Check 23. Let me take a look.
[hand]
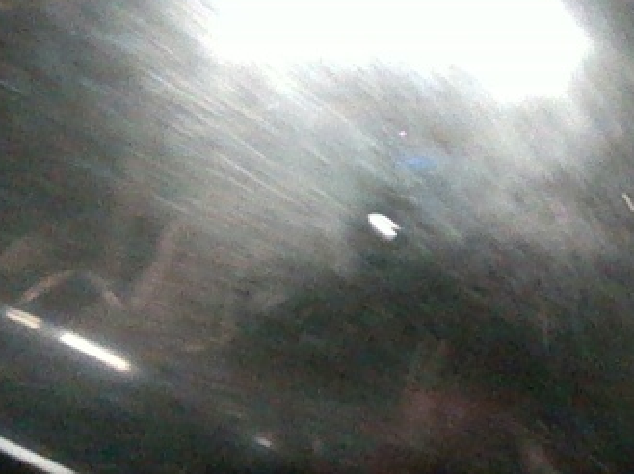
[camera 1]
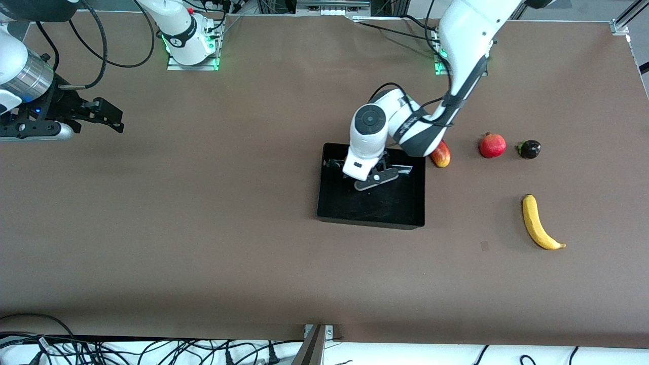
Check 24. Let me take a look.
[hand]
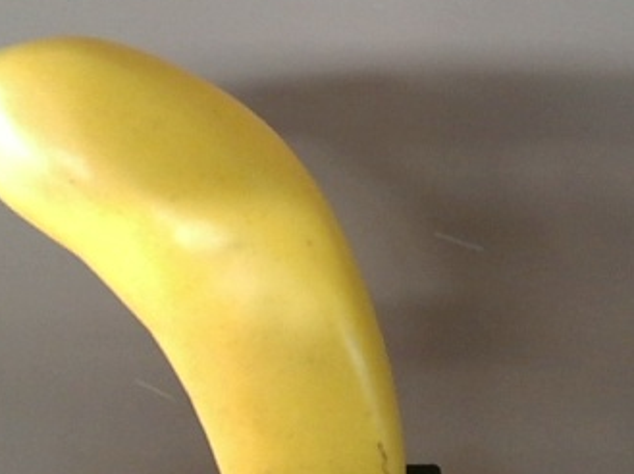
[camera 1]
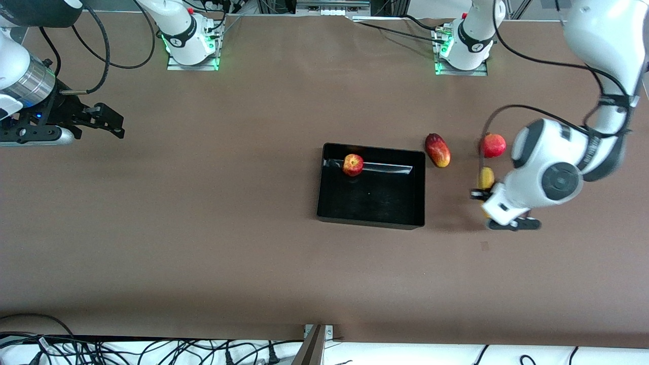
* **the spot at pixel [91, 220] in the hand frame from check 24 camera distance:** 0.11 m.
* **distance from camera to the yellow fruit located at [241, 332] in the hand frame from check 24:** 0.12 m.
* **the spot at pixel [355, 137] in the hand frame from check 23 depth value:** 0.20 m.
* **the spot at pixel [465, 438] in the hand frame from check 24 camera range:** 0.31 m.
